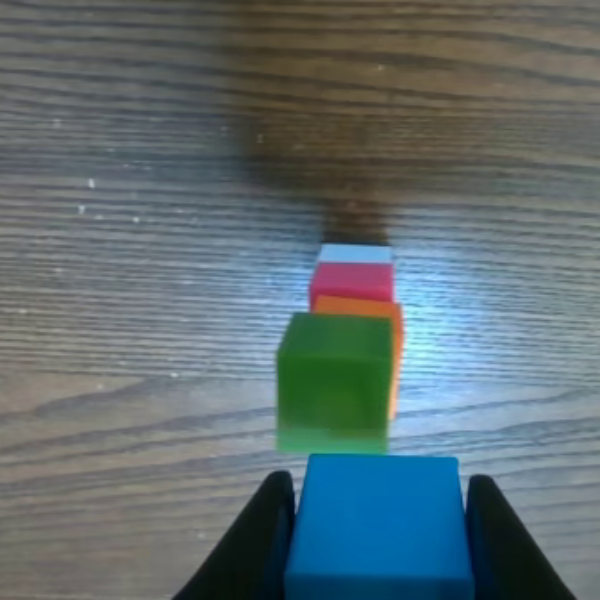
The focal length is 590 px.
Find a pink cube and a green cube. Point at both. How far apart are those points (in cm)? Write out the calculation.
Pink cube: pixel (345, 279), depth ≈ 18.7 cm
Green cube: pixel (336, 349), depth ≈ 14.3 cm
Difference in the image plane ≈ 2.1 cm
Depth difference = 18.7 − 14.3 = 4.4 cm
Total distance = √(difference in the image plane² + depth difference²) = √(2.1² + 4.4²) = 4.9 cm
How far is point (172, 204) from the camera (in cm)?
21.8
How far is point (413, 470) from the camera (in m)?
0.092
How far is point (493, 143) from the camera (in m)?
0.210
